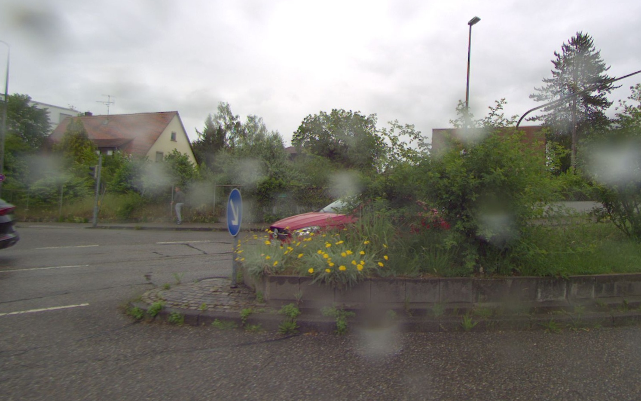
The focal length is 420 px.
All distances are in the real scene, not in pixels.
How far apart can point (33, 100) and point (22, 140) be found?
63.8 ft

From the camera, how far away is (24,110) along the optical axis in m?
51.9

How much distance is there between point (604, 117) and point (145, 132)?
49.4 meters

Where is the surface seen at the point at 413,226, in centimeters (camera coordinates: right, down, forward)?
(126, 33, 570)

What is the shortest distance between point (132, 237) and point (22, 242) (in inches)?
172

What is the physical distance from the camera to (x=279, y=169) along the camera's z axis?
2227 centimetres

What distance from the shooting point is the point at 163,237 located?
511 inches

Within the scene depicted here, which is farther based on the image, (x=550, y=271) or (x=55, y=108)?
(x=55, y=108)

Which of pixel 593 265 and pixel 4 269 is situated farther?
pixel 4 269

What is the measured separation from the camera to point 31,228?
27.9ft

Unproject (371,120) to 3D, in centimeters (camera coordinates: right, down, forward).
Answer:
(816, -1226, 6694)

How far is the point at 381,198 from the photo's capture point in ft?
21.3

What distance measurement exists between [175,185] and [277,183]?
15.5 feet

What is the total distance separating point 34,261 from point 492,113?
28.6 feet

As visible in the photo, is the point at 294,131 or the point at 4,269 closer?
the point at 4,269

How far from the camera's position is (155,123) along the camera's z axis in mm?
46952

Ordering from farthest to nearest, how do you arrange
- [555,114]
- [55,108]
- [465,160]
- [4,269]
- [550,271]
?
1. [55,108]
2. [555,114]
3. [4,269]
4. [465,160]
5. [550,271]

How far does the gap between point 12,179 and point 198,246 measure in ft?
90.0

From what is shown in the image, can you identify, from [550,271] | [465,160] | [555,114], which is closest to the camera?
[550,271]

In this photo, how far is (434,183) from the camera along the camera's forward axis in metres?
5.63

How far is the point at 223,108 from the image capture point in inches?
2917

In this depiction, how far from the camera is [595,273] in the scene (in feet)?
17.3

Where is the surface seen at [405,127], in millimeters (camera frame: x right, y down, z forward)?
(1296, -1075, 6371)
